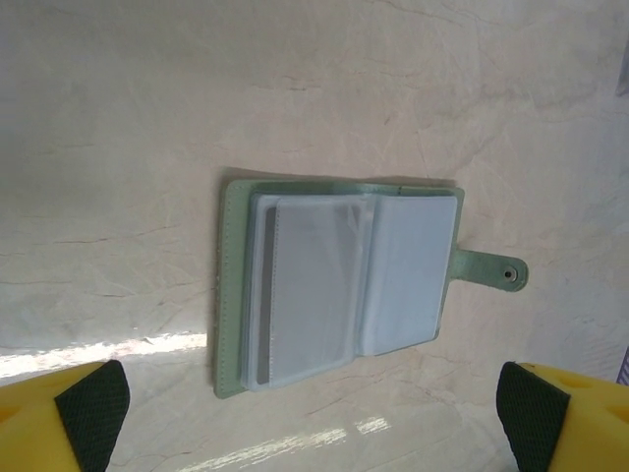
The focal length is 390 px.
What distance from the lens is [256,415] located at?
205mm

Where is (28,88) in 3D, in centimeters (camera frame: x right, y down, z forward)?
(-8.9, -4.7, 12.1)

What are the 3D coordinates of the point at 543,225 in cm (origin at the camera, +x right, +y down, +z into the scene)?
(19.8, -1.0, 32.3)

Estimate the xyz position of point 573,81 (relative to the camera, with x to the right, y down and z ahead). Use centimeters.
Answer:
(20.4, -12.0, 29.4)

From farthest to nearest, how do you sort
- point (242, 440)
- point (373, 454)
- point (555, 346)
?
1. point (555, 346)
2. point (373, 454)
3. point (242, 440)

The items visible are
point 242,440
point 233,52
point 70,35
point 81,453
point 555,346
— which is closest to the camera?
point 81,453

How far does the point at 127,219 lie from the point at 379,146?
129 millimetres

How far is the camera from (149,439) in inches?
6.87

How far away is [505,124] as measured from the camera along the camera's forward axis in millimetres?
260

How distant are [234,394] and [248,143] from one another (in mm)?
119

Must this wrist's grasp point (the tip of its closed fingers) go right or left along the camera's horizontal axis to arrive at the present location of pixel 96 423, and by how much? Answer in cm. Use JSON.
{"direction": "left", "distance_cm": 4.6}

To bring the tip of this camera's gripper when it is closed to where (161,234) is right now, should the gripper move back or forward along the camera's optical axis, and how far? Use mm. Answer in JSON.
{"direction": "forward", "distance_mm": 63}

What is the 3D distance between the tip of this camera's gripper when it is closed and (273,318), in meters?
0.090

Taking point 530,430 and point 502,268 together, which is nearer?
point 530,430

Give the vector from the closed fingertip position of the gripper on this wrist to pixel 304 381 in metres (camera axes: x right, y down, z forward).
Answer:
(-0.003, 0.046, 0.125)

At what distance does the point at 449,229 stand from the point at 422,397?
13.4 cm

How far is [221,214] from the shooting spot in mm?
164

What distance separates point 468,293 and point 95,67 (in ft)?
0.875

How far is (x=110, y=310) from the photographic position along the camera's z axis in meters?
0.152

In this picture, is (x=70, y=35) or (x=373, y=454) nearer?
(x=70, y=35)

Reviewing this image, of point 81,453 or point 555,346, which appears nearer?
point 81,453

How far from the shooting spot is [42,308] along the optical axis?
139mm

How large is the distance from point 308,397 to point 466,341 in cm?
14.8

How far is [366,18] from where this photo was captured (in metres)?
0.181

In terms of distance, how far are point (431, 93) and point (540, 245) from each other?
7.57 inches

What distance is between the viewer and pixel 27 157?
0.126 metres

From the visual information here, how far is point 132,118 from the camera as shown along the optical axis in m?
0.139
